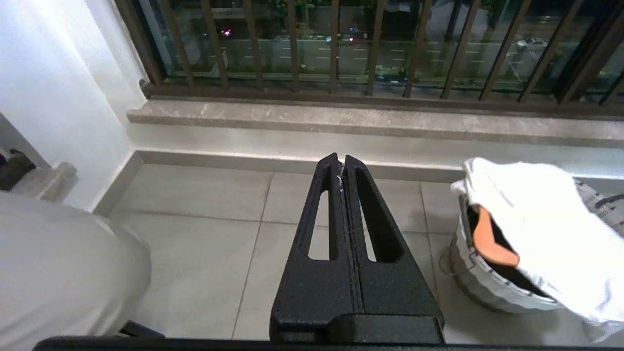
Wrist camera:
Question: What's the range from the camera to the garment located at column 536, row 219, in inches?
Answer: 29.1

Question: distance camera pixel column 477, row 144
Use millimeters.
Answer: 1101

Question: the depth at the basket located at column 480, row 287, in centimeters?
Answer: 78.8

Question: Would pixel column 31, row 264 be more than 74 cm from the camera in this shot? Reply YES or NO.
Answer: NO

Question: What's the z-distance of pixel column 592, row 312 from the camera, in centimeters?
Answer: 59.7

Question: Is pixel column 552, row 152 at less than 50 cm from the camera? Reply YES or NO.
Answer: NO

